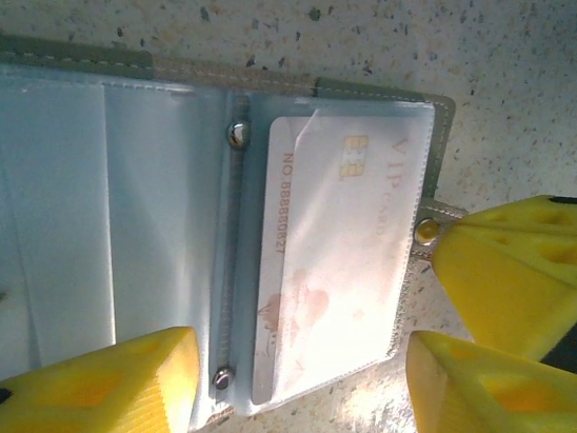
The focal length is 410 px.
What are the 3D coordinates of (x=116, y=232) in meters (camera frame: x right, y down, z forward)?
(-0.037, 0.003, 0.088)

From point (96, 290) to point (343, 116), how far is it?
7.1 cm

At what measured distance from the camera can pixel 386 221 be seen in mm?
126

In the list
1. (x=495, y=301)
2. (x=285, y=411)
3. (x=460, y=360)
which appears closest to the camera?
(x=460, y=360)

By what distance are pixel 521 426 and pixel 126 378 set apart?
61 mm

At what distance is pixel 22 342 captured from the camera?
0.085 metres

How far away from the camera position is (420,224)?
0.139m

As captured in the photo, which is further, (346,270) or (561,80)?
(561,80)

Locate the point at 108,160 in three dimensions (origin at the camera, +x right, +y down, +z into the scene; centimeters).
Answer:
(-3.6, -1.1, 8.3)

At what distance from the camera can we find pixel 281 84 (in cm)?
10.7

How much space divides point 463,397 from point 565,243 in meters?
0.062

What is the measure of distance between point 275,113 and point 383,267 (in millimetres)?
65

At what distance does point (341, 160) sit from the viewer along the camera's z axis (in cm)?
10.8

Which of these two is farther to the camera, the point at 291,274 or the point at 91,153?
the point at 291,274

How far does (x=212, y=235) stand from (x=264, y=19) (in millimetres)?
55

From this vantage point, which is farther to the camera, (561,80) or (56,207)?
(561,80)

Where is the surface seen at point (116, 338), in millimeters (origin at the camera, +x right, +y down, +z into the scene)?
(-40, 28, 96)

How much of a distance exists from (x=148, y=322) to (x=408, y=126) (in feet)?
0.283

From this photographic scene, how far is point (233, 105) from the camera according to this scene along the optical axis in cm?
9.4

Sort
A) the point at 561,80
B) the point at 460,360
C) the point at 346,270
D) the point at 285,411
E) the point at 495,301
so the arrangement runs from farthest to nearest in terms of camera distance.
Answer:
the point at 561,80, the point at 285,411, the point at 346,270, the point at 495,301, the point at 460,360

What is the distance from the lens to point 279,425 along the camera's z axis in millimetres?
150

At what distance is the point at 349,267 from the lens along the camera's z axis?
0.124m

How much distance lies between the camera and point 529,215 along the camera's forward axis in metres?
0.117
